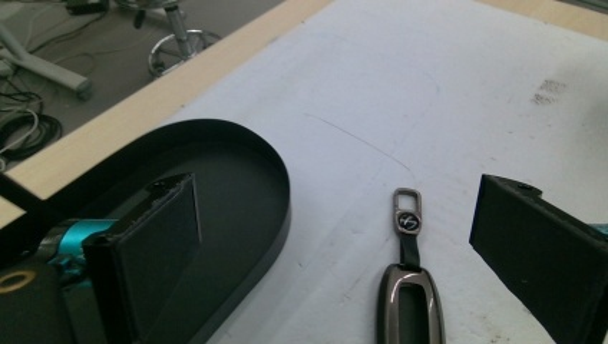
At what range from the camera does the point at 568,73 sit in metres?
0.348

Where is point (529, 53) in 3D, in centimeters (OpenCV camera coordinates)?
(27.1, -14.2, 37.0)

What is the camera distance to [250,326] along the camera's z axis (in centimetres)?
20.4

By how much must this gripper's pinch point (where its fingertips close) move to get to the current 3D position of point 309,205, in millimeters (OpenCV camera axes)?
(-6, 20, 142)

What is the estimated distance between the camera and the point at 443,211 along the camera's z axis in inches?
9.87

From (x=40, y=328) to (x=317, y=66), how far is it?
348mm

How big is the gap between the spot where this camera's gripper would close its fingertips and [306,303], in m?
0.128

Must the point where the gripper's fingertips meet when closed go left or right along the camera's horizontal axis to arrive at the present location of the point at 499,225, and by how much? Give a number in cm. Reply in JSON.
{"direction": "right", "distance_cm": 4.3}

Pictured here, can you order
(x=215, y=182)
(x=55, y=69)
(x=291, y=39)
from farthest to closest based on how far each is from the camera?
1. (x=55, y=69)
2. (x=291, y=39)
3. (x=215, y=182)

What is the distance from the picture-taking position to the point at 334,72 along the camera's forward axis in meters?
0.353

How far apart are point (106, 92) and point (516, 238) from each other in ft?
5.109

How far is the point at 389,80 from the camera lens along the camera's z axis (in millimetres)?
343

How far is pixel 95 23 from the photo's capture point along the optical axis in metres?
1.621

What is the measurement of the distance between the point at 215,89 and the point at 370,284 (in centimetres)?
25.1

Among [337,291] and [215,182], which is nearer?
[337,291]

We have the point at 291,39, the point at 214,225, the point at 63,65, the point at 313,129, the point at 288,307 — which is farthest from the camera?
the point at 63,65

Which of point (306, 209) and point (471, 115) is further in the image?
point (471, 115)

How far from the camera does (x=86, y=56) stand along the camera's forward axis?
145.5cm

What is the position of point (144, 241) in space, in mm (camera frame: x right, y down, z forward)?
(-34, 15, 67)

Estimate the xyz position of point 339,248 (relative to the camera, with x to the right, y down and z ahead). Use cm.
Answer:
(2.6, 5.8, 23.4)

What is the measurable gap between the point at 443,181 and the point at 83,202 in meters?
0.298

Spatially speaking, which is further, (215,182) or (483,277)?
(215,182)

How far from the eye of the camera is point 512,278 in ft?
0.259

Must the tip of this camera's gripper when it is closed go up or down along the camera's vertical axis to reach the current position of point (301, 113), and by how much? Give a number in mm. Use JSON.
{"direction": "up", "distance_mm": 66}

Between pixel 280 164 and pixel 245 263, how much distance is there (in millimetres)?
80

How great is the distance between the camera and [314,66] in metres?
0.358

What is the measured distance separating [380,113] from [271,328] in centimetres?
22.0
